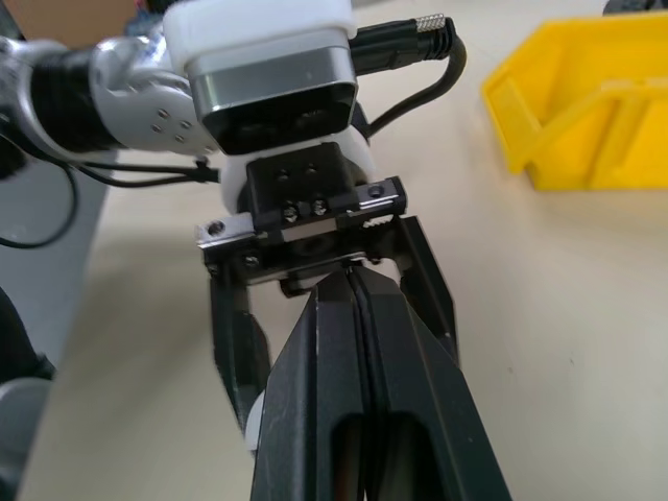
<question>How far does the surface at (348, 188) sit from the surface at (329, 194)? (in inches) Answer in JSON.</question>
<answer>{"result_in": 0.3}</answer>
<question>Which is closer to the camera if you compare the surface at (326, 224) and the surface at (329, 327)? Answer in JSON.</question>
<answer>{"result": "surface at (329, 327)"}</answer>
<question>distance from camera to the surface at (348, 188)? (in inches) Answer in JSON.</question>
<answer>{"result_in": 5.3}</answer>
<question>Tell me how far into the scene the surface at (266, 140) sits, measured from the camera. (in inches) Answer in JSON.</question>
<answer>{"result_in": 5.0}</answer>
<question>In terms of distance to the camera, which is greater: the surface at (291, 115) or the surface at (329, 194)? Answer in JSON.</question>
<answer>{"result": "surface at (329, 194)"}</answer>
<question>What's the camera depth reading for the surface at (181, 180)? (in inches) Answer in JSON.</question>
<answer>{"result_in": 11.7}</answer>
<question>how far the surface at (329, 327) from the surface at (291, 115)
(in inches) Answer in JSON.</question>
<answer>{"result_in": 2.6}</answer>
